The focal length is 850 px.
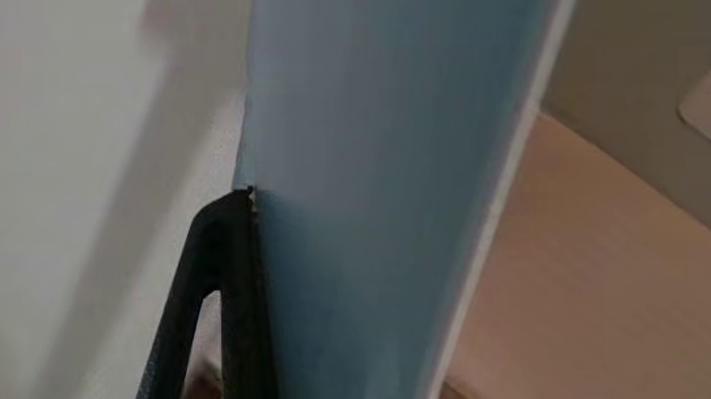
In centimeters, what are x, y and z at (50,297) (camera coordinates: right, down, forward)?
(-19.2, 6.1, 50.9)

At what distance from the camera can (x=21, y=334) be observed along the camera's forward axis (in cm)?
53.6

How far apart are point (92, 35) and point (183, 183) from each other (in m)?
0.087

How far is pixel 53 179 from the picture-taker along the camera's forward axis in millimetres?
466

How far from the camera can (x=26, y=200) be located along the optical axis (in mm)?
481

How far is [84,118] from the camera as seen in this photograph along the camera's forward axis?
437mm

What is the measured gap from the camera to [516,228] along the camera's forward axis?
73.9 centimetres

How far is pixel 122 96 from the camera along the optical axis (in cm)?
42.0

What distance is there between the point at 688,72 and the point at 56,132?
642 mm

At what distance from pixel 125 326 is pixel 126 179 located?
0.101 meters

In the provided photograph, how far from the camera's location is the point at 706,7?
854 millimetres

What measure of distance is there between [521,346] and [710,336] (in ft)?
0.710

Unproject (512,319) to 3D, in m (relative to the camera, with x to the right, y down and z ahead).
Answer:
(0.111, 0.089, 0.650)

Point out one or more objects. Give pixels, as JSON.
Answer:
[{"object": "sign", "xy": [396, 122]}]

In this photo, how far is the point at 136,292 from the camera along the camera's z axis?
18.71 inches
